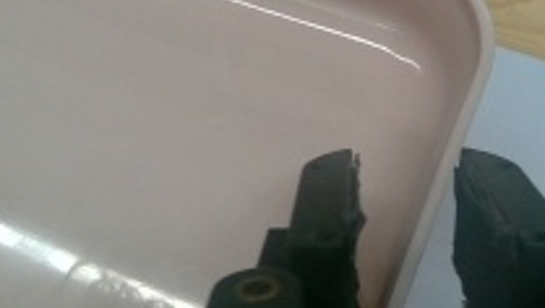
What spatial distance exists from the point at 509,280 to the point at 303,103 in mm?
105

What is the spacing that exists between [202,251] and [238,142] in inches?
1.33

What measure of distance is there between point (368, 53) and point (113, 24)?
3.26 inches

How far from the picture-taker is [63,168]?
0.605 ft

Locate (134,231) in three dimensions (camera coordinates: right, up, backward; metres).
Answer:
(-0.040, -0.023, -0.174)

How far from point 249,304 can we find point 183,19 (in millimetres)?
133

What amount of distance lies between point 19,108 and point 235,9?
2.97 inches

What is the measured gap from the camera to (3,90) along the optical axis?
0.195m

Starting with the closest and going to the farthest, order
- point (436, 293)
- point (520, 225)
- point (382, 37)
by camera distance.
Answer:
point (520, 225) < point (382, 37) < point (436, 293)

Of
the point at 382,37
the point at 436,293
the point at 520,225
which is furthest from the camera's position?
the point at 436,293

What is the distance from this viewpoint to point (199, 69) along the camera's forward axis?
0.181 metres

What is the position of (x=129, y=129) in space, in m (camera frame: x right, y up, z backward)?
(-0.043, 0.008, -0.182)

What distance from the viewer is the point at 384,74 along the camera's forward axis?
165 mm

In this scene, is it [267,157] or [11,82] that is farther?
[11,82]

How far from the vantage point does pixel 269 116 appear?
0.172 meters

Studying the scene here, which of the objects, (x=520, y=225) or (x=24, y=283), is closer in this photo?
(x=520, y=225)

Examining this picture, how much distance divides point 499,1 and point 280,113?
0.129 m

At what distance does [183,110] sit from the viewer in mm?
180

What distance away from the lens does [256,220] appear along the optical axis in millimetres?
166

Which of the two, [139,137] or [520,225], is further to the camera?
[139,137]

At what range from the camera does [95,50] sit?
0.627ft

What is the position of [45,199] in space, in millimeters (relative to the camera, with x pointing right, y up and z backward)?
(-67, -14, -183)

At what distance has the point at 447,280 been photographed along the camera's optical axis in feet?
0.616
